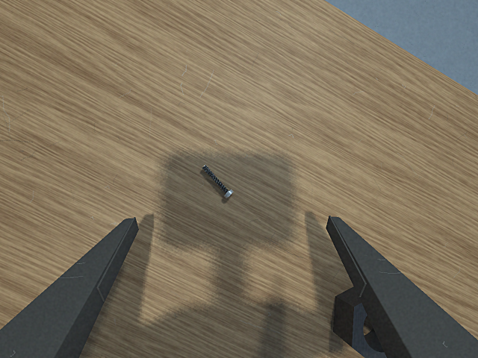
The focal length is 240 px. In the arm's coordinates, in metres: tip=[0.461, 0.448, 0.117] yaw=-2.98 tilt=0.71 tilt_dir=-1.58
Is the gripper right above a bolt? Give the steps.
Bolt: at (217, 182)
Spot straight below the gripper: (224, 221)
Gap right in the image ≈ -0.004 m
Gap up in the image ≈ 0.021 m
Image right, in the arm's axes = (cos(yaw), sin(yaw)) = (cos(-2.98), sin(-2.98)) = (-0.987, -0.161)
Image up, in the arm's axes = (-sin(yaw), cos(yaw)) = (0.161, -0.987)
Move = gap right * image right + gap up * image up = -0.004 * (-0.987, -0.161) + 0.021 * (0.161, -0.987) = (0.007, -0.020) m
New position = tip + move = (0.461, 0.448) + (0.007, -0.020) = (0.468, 0.428) m
Length of the move = sqrt(0.007^2 + (-0.020)^2) = 0.021 m
Lined up (within 0.02 m)? 0.021 >= 0.02, so no
